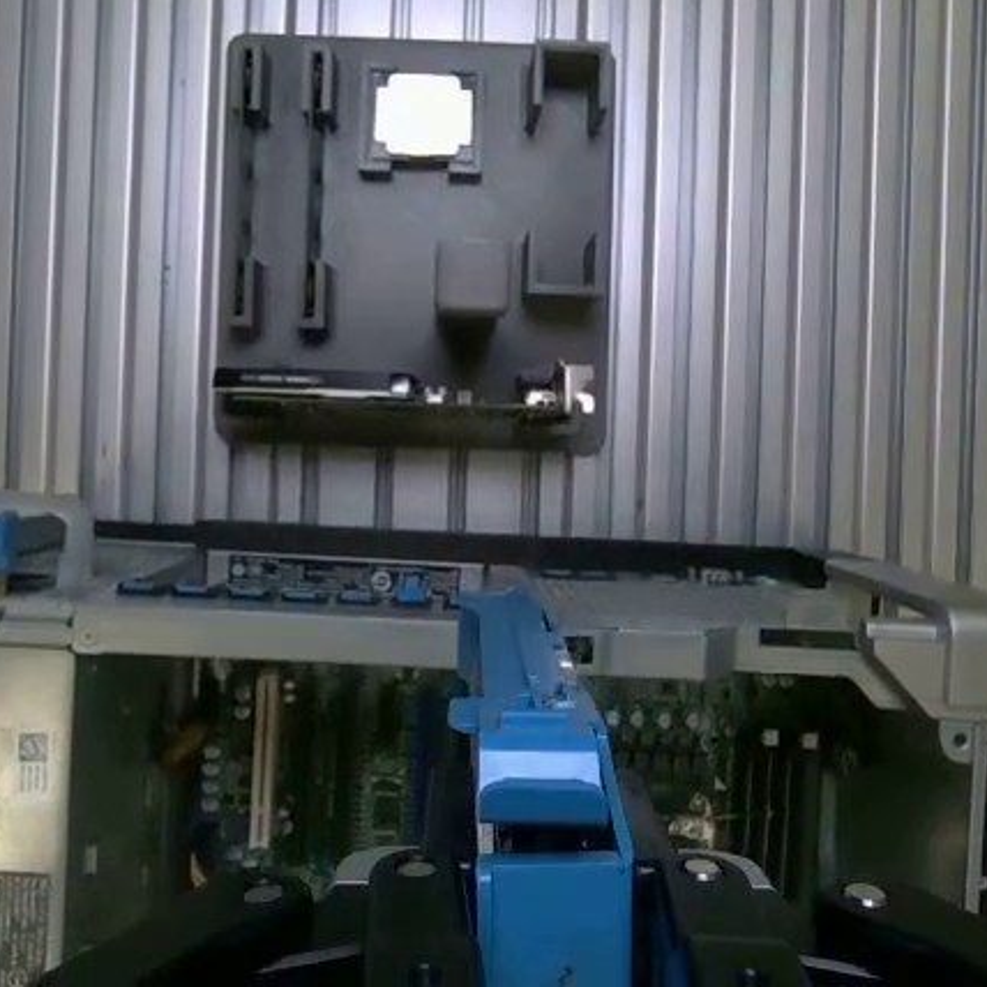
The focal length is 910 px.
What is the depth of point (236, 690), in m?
0.46
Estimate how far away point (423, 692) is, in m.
0.47
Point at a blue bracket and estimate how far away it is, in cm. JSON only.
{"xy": [549, 907], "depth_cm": 11.3}
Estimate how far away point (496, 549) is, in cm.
46.9
